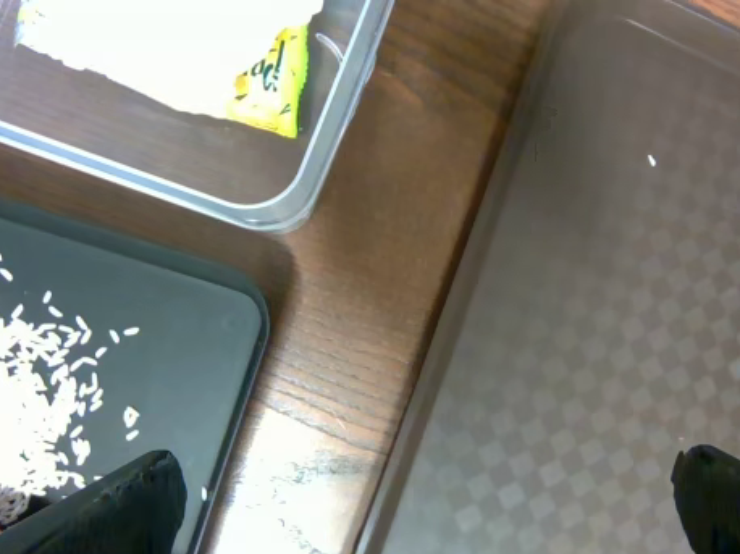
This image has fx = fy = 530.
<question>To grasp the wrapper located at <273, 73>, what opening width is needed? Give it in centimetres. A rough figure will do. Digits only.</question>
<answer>3</answer>
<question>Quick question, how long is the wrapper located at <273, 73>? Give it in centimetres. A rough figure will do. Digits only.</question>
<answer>4</answer>
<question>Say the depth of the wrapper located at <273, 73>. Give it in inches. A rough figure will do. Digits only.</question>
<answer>10</answer>
